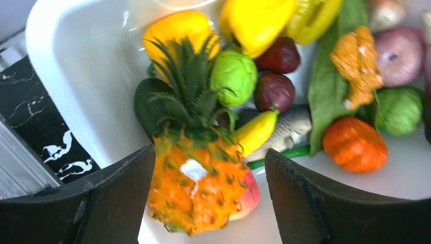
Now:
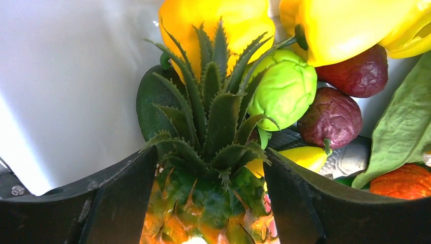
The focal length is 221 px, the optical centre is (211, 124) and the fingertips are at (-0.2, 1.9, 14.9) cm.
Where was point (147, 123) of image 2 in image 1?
[145, 115]
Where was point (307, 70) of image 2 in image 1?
[244, 58]
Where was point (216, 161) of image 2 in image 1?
[196, 111]
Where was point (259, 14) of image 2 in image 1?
[204, 29]
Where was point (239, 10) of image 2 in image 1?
[191, 28]
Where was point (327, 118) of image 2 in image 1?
[268, 88]
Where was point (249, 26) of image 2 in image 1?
[199, 36]
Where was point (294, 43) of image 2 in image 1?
[233, 45]
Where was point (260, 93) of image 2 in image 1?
[217, 77]
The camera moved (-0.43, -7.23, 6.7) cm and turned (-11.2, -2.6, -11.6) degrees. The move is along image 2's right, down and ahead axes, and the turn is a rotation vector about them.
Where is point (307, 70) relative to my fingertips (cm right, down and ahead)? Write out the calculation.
In image 1: (244, 58)
Lens distortion: small
Corrected for the turn = (244, 58) rotated by (11.2, 2.6, 11.6) degrees = (276, 17)
Disparity in y = 17 − 70 = -53 px
Pixels from centre = 17 − 124 = -107 px
Depth = (focal length × move down − pixels from centre × move ahead) ÷ disparity = (221 × (-7.23) − (-107) × 6.7) ÷ (-53) = (-1597.83 − (-716.9)) ÷ (-53) = -880.93 ÷ (-53) = 16.6 cm
Right of the camera = (x − centre x) × depth ÷ focal length = (307 − 211) × 16.6 ÷ 221 = 7.2 cm
Down from the camera = (y − centre y) × depth ÷ focal length = (70 − 124) × 16.6 ÷ 221 = -4.1 cm
From the fingertips = (right, down, depth) − fingertips = (7.2, -4.1, 16.6) − (-0.2, 1.9, 14.9) = (7.4, -6.0, 1.7) cm
Between the fingers? no
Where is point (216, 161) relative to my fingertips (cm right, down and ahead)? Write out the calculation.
In image 1: (196, 111)
Lens distortion: small
Corrected for the turn = (196, 111) rotated by (11.2, 2.6, 11.6) degrees = (213, 65)
Disparity in y = 65 − 161 = -96 px
Pixels from centre = 65 − 124 = -59 px
Depth = (focal length × move down − pixels from centre × move ahead) ÷ disparity = (221 × (-7.23) − (-59) × 6.7) ÷ (-96) = (-1597.83 − (-395.3)) ÷ (-96) = -1202.53 ÷ (-96) = 12.5 cm
Right of the camera = (x − centre x) × depth ÷ focal length = (216 − 211) × 12.5 ÷ 221 = 0.3 cm
Down from the camera = (y − centre y) × depth ÷ focal length = (161 − 124) × 12.5 ÷ 221 = 2.1 cm
From the fingertips = (right, down, depth) − fingertips = (0.3, 2.1, 12.5) − (-0.2, 1.9, 14.9) = (0.5, 0.2, -2.4) cm
Between the fingers? maybe
